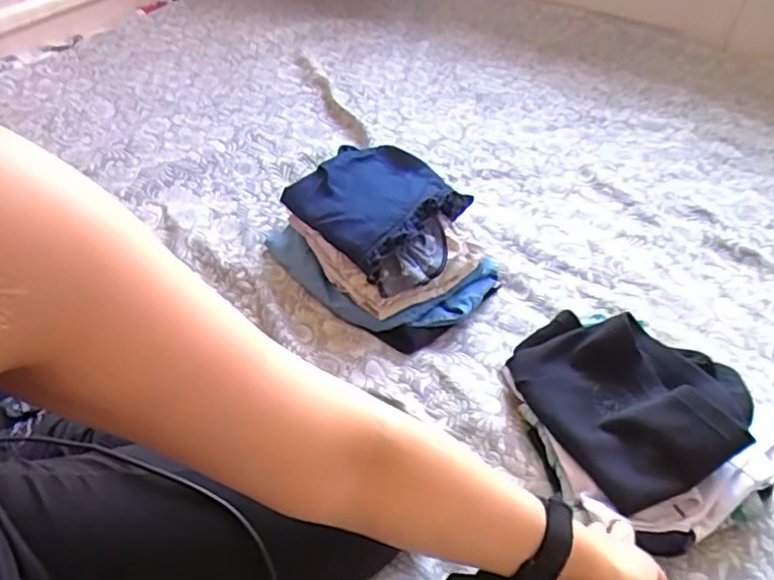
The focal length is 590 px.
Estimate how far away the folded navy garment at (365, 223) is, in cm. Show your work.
Opposite edges: (300, 178), (438, 275)
Physical size ≈ 22.3 cm
Size in pixels = √((438 - 300)² + (275 - 178)²) = 169 px
Distance = focal length · physical size / size in pixels = 590 · 22.3 / 169 = 77.9 cm
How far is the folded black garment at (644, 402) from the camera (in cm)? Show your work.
Opposite edges: (563, 311), (697, 483)
Physical size ≈ 24.2 cm
Size in pixels = √((697 - 563)² + (483 - 311)²) = 218 px
Distance = focal length · physical size / size in pixels = 590 · 24.2 / 218 = 65.5 cm
